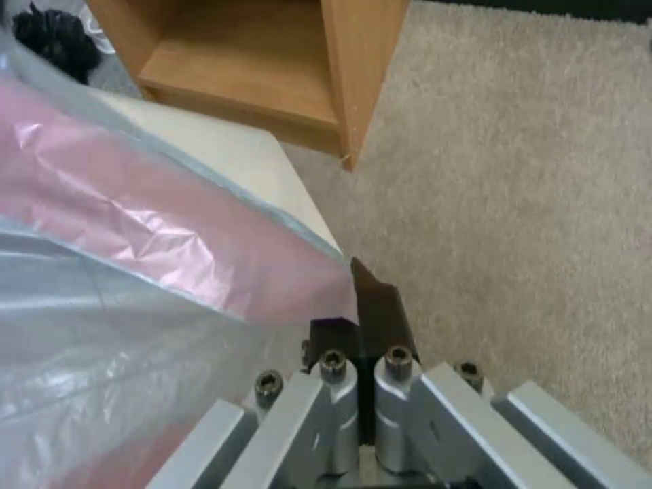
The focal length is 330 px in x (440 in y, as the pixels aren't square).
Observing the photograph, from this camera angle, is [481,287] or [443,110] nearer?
[481,287]

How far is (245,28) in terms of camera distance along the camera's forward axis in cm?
57.6

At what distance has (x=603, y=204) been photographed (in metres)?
0.437

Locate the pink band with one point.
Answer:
[170, 224]

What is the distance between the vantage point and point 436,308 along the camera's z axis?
41.6 cm

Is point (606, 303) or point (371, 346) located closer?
point (371, 346)

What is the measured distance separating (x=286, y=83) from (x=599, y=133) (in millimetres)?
464

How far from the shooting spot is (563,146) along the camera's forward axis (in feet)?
1.554

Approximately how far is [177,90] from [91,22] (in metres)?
0.419

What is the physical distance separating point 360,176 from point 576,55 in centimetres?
38.2

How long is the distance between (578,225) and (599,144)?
0.365 feet

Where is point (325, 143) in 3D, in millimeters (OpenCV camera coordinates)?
(-3, -122, 521)

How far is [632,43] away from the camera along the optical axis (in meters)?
0.515

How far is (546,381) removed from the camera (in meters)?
0.371

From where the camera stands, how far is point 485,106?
1.691 feet

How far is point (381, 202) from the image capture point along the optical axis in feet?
1.583

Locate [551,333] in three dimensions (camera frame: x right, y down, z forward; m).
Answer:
(0.267, 0.079, 0.389)

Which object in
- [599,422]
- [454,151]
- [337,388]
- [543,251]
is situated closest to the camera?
[337,388]
